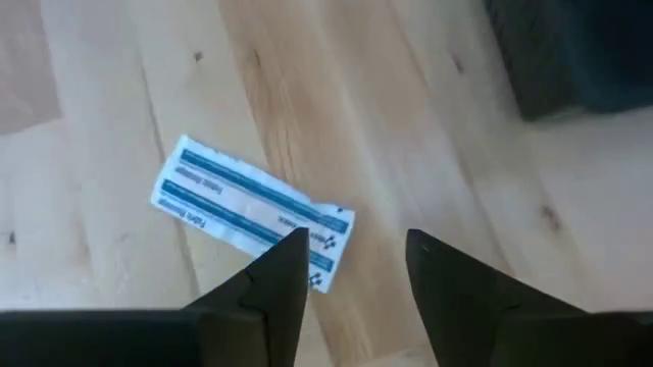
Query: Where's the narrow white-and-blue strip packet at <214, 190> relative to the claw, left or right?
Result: Left.
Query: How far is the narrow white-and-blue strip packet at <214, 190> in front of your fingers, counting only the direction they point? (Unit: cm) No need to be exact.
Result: 4 cm.
